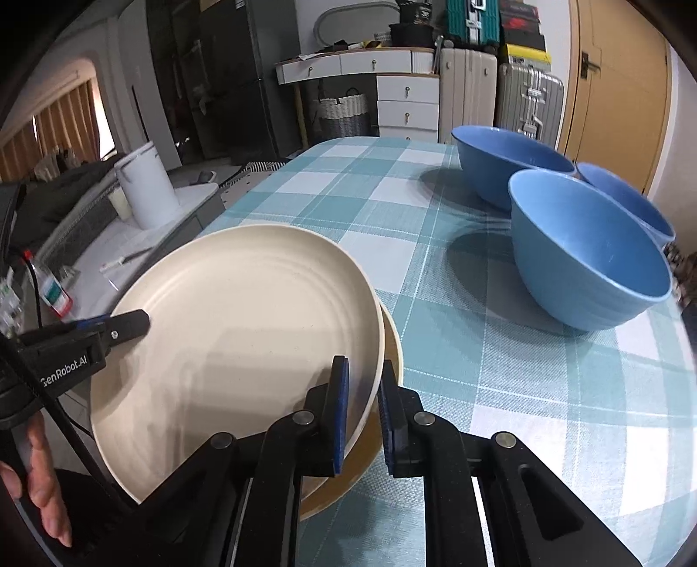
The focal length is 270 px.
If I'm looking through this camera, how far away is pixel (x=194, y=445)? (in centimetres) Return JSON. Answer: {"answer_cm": 10.9}
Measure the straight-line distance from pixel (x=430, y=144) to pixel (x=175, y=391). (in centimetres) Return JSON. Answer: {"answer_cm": 56.2}
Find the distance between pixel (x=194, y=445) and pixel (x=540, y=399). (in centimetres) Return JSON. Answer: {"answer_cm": 21.9}
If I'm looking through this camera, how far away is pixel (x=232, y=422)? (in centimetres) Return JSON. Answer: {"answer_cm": 11.9}
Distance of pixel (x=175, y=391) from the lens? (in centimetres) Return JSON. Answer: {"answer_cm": 12.9}
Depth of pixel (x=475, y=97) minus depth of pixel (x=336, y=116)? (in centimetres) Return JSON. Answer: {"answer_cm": -33.8}
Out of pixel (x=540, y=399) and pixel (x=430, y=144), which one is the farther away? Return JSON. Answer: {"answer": "pixel (x=430, y=144)"}
